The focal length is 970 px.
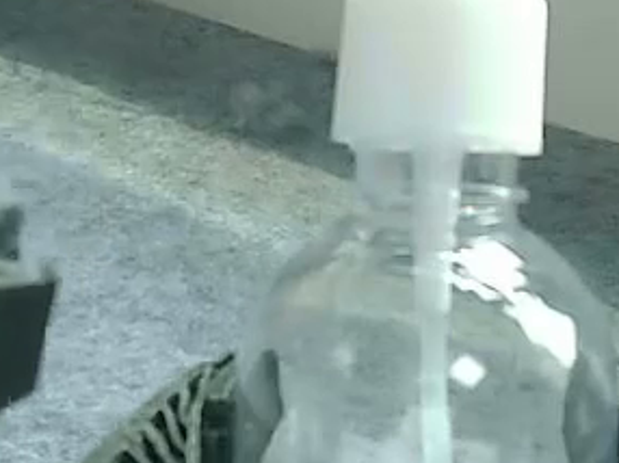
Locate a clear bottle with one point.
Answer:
[425,360]

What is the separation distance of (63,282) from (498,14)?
283mm

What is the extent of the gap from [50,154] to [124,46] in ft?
0.395

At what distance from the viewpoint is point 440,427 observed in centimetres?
9.7

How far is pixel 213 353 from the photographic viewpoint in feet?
1.076

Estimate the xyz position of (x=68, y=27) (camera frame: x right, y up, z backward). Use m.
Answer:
(-0.129, 0.111, -0.542)

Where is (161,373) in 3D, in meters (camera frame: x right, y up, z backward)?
(-0.047, -0.045, -0.320)

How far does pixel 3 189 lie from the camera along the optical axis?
0.404 meters

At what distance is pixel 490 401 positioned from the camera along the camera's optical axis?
97mm

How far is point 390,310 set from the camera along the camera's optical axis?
100mm

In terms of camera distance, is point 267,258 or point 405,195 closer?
point 405,195

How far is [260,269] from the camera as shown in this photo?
369 millimetres

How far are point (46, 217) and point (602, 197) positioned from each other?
0.235 meters

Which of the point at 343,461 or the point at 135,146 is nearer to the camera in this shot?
the point at 343,461

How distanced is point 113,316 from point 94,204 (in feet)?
0.237

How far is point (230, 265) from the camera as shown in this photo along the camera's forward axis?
37.1 centimetres

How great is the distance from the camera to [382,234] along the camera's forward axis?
4.00 inches
